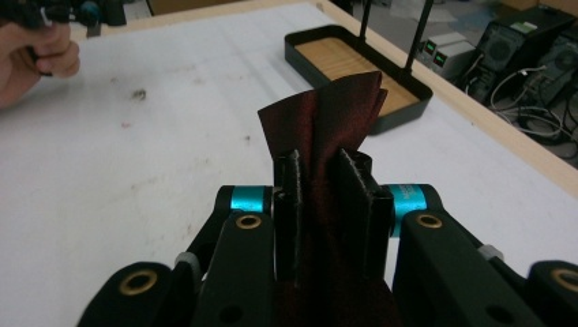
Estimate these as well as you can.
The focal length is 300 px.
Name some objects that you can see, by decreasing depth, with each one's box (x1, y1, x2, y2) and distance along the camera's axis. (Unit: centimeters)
- white power supply box: [417, 33, 466, 67], 156.3 cm
- white power supply box: [431, 41, 476, 79], 148.3 cm
- black electronic device: [519, 26, 578, 108], 128.1 cm
- black electronic device: [466, 5, 575, 104], 123.5 cm
- black tray basket: [285, 0, 432, 135], 36.6 cm

